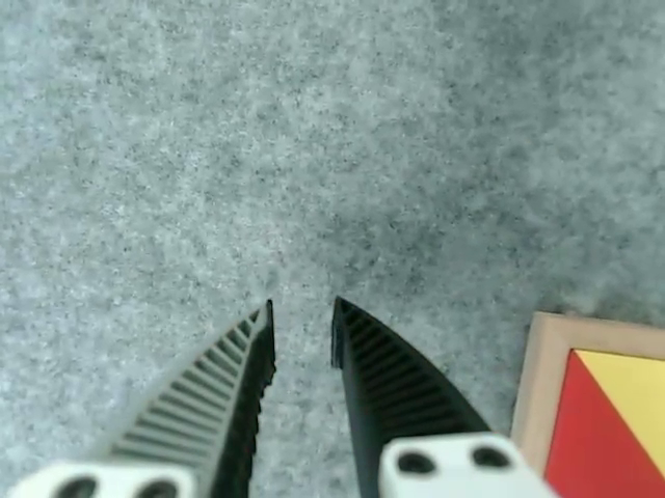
the depth at the surface at 251,154?
Answer:
160 mm
the depth at the surface at 456,271?
Answer:
164 mm
the depth at the surface at 304,153?
Answer:
160 mm
the depth at the surface at 140,76?
Answer:
158 mm
the depth at the surface at 82,286?
Answer:
165 mm
the depth at the surface at 430,52?
Answer:
158 mm
